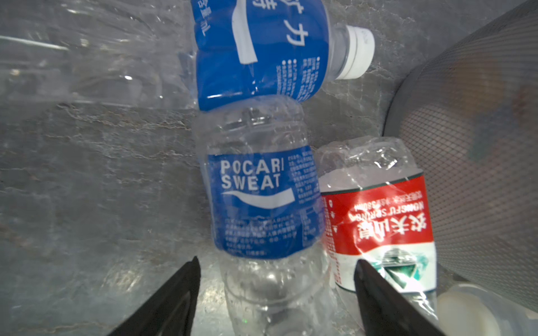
Q: Suppose wrapping paper unrolled sideways across the frame reached the red label located at (378, 221) first and the blue label located at (255, 203) second. Which edge, right or left, did it start at?
A: right
Q: If the blue label located at (255, 203) were nudged slightly to the left from the camera's view, would the blue label located at (255, 203) and the red label located at (378, 221) end up further apart or closer together?
A: further apart
Q: If two balls were rolled at equal speed straight from the camera, one to the blue label located at (255, 203) and one to the ridged white cap located at (359, 53), which object would be hit later, the blue label located at (255, 203) or the ridged white cap located at (359, 53)?
A: the ridged white cap
